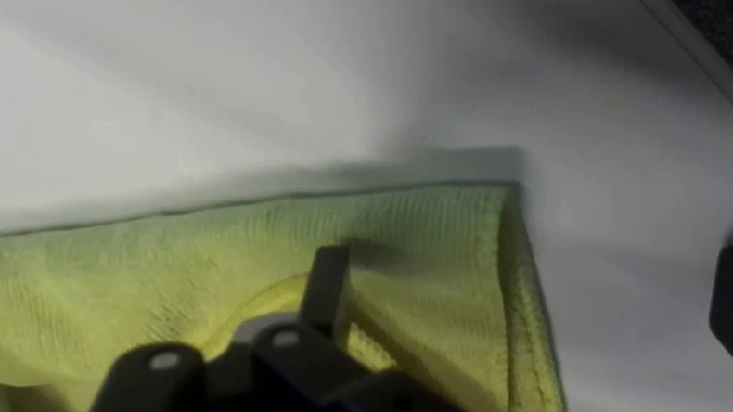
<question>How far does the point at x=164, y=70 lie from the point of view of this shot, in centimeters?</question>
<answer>17.0 centimeters</answer>
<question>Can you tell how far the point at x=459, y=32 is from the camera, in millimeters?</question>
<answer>145 millimeters</answer>
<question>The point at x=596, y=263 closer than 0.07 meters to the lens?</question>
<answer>No</answer>
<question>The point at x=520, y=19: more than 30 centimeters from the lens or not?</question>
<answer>No</answer>
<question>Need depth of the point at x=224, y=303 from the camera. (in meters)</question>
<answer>0.185 meters</answer>
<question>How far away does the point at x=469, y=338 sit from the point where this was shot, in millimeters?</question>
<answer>175 millimeters</answer>
